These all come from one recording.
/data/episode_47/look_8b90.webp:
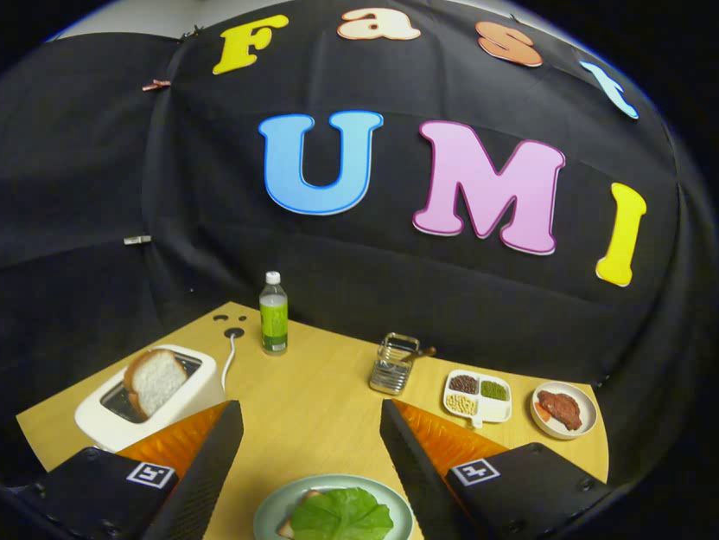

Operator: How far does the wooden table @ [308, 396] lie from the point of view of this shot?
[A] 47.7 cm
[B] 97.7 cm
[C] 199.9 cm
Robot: [A] 47.7 cm
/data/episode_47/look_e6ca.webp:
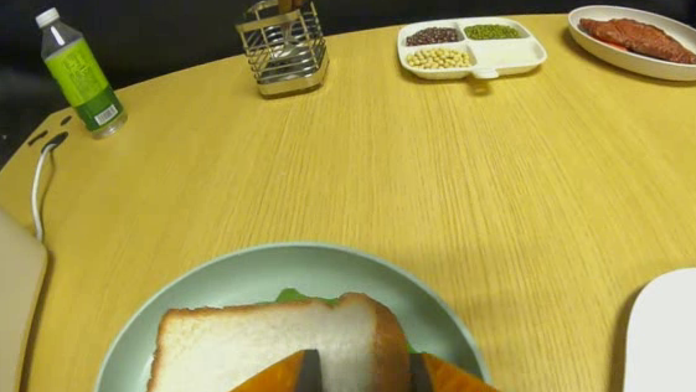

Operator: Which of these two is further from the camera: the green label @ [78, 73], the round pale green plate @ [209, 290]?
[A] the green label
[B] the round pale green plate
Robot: [A] the green label
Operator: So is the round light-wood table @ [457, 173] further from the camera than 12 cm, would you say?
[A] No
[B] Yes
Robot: [B] Yes
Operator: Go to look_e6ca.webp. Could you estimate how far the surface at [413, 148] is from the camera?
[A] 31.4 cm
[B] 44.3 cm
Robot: [A] 31.4 cm
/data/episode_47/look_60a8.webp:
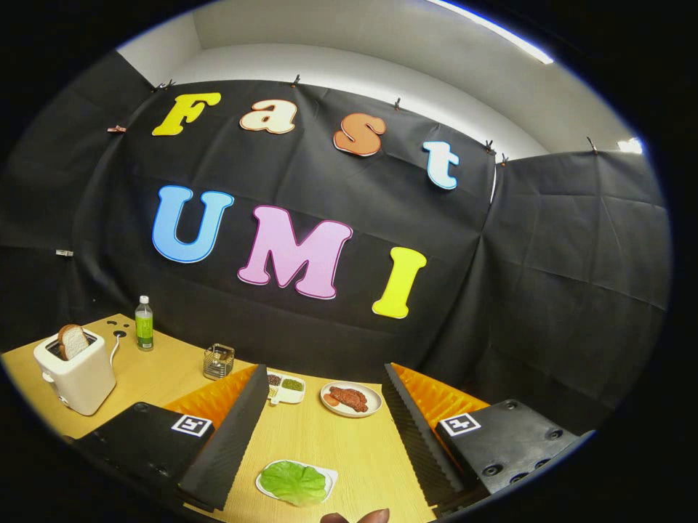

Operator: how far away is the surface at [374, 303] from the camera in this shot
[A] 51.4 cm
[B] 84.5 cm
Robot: [B] 84.5 cm
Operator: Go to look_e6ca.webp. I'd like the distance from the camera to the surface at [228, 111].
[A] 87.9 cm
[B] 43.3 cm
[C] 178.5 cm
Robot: [B] 43.3 cm
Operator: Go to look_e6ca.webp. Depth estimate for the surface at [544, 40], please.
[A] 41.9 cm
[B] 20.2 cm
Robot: [A] 41.9 cm
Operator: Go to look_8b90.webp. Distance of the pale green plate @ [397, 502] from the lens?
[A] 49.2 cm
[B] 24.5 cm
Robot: [B] 24.5 cm
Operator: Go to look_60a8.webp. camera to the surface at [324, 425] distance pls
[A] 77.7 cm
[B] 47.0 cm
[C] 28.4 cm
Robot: [B] 47.0 cm
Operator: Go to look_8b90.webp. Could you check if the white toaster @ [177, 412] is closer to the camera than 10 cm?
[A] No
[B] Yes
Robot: [A] No
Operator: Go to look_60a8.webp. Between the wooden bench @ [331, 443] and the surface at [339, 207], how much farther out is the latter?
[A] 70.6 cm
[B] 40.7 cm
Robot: [B] 40.7 cm
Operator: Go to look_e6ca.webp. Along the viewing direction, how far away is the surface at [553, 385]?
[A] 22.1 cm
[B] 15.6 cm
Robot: [B] 15.6 cm
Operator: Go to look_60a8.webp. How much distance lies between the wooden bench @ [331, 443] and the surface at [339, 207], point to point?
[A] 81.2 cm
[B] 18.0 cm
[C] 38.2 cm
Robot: [A] 81.2 cm
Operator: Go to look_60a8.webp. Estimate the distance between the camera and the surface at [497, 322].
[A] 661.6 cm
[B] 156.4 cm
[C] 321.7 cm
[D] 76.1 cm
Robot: [D] 76.1 cm
